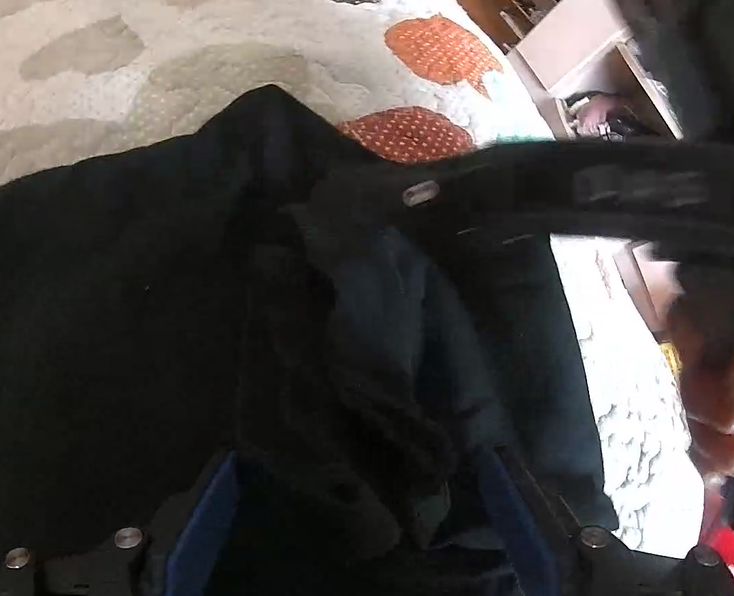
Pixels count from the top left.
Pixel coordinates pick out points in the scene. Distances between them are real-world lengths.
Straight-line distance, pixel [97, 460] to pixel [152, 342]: 39 millimeters.
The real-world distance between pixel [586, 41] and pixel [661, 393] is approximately 1417 millimeters.
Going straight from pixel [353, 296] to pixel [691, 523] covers 348 millimeters.
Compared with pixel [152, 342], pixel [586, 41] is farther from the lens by 1008 millimeters.
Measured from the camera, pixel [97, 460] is 96 millimeters away.
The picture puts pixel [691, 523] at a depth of 232 millimeters.
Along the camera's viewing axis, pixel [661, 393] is 258 millimeters out.
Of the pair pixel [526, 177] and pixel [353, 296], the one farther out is pixel [353, 296].
